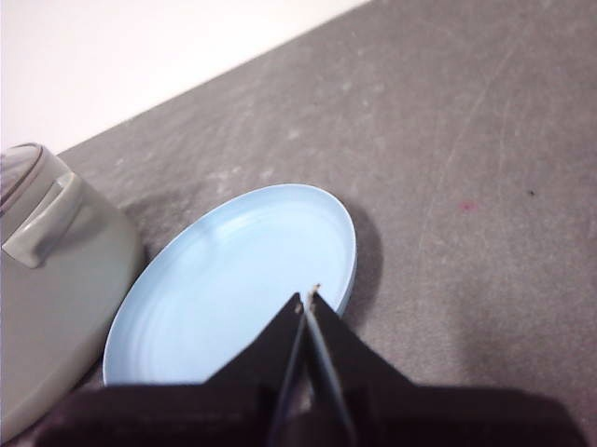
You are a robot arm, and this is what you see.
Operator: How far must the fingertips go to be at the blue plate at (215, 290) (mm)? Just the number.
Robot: 212
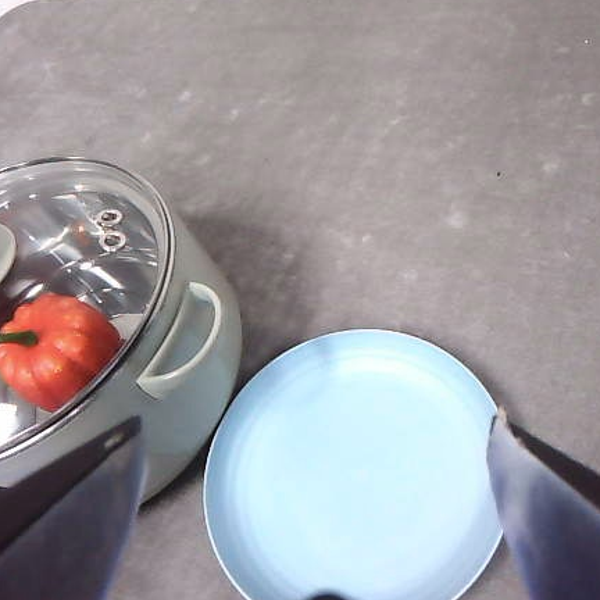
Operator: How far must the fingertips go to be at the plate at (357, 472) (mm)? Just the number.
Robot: 296
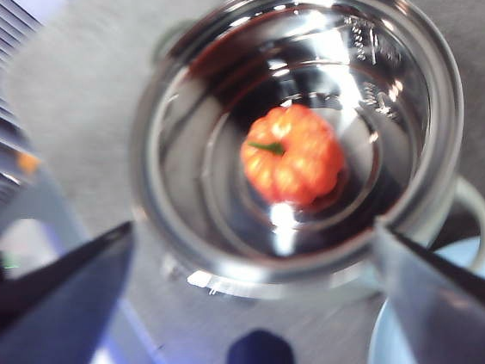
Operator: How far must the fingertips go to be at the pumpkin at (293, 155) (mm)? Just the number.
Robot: 160
